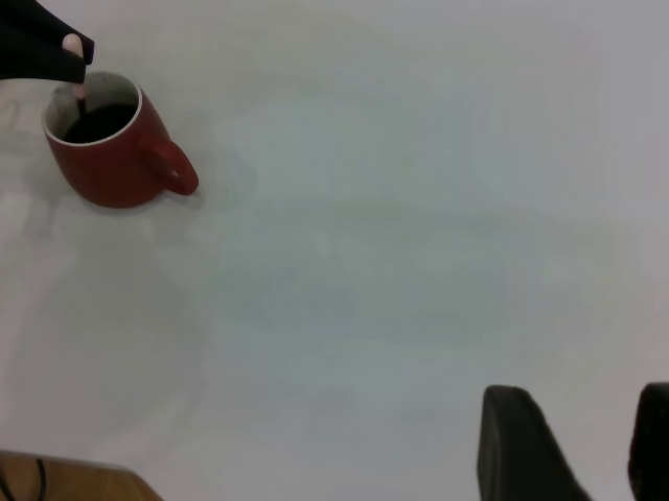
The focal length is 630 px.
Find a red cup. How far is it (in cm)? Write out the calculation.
Position in the image: (110, 157)
Endpoints: (66, 178), (159, 117)
Size in pixels = sqrt((159 - 66)^2 + (178 - 117)^2) = 111 px
True size ≈ 10.0 cm
Distance = focal length * true size / size in pixels = 630 * 10.0 / 111 = 56.8 cm
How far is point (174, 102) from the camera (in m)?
0.65
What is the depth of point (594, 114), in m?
0.63
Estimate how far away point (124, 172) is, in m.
0.55
